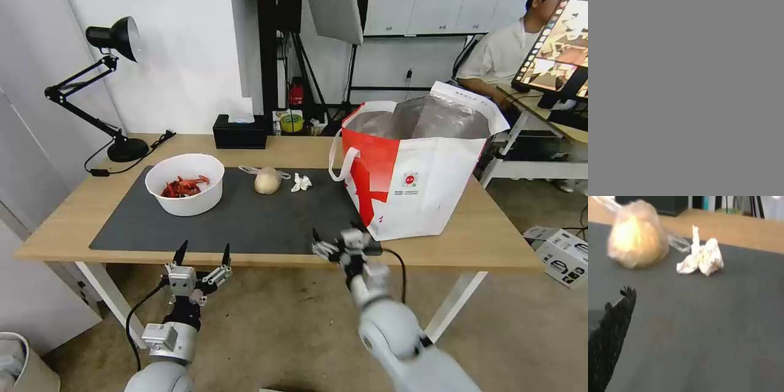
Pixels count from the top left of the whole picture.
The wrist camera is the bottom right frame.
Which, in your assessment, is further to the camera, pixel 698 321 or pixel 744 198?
pixel 744 198

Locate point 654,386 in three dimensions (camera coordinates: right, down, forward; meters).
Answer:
(-0.026, 0.058, 0.164)

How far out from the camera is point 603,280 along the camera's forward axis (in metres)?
0.271

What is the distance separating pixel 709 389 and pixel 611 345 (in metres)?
0.095

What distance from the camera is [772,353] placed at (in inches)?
7.45

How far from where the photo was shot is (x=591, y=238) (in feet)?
1.223

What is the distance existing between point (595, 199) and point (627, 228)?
1.394 ft

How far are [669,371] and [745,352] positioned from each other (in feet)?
0.251

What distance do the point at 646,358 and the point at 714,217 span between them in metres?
0.422

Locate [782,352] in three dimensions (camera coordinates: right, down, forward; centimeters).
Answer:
(9.7, 4.5, 18.9)

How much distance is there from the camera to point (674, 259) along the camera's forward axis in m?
0.332

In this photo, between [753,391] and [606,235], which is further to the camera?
[606,235]

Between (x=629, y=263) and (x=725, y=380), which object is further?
(x=629, y=263)

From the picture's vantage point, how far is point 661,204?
22.65 inches

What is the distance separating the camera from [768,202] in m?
2.587

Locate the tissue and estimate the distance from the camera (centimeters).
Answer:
[701, 257], 30.2 centimeters

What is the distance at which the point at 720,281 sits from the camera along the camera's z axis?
289 millimetres

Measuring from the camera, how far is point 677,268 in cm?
29.8
